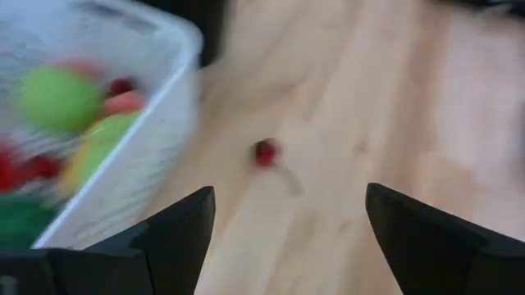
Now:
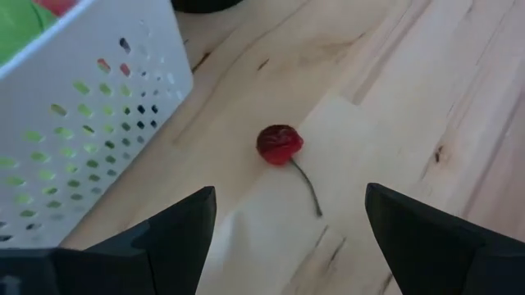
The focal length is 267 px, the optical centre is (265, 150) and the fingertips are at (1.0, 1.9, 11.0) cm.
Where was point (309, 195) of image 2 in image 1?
[288, 184]
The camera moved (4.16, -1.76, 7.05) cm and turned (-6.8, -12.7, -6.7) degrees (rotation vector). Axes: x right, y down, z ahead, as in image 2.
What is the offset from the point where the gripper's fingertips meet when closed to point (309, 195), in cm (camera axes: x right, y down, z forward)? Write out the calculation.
In image 1: (288, 184)
Lens distortion: small
Without the rotation = (288, 184) rotated by (6.8, 12.7, 6.7) degrees = (347, 159)
Shift in x = 347 - 309 = 38 px
Pixels from centre = 347 - 265 = 82 px
Depth = (focal length * move right - pixels from centre * move ahead) / shift = (267 * 4.16 - 82 * 7.05) / 38 = (1110.72 - 578.1) / 38 = 532.62 / 38 = 14.0 cm
Right of the camera = (x - centre x) * depth / focal length = (309 - 265) * 14.0 / 267 = 2.3 cm
Down from the camera = (y - centre y) * depth / focal length = (195 - 150) * 14.0 / 267 = 2.4 cm
Offset = (right, down, depth) - fingertips = (2.3, 2.4, 14.0) - (1.0, 1.9, 11.0) = (1.3, 0.5, 3.0) cm
Between the fingers? no
